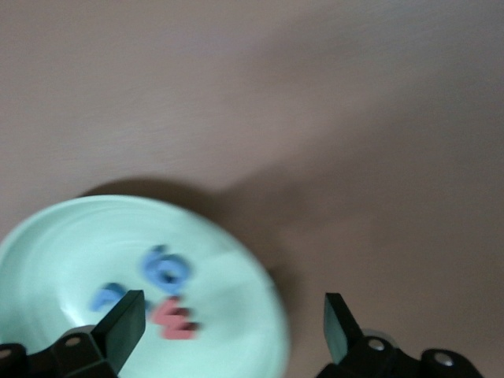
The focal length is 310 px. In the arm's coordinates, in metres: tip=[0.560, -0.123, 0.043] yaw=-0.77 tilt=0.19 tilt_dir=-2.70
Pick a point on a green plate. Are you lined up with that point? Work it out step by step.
Green plate: pixel (87, 243)
Spot straight below the gripper: (241, 275)
Error right in the picture ≈ -0.108 m
Error up in the picture ≈ 0.017 m
Picture right, in the arm's axes = (cos(yaw), sin(yaw)) = (cos(-0.77), sin(-0.77)) = (0.718, -0.696)
Picture up, in the arm's axes = (-sin(yaw), cos(yaw)) = (0.696, 0.718)
Move = error right × picture right + error up × picture up = -0.108 × (0.718, -0.696) + 0.017 × (0.696, 0.718) = (-0.066, 0.087) m
Target = tip + move = (0.560, -0.123) + (-0.066, 0.087) = (0.494, -0.036) m
Distance to move = √((-0.066)² + 0.087²) = 0.109 m
Lined up (within 0.02 m)? 0.109 ≥ 0.02, so no
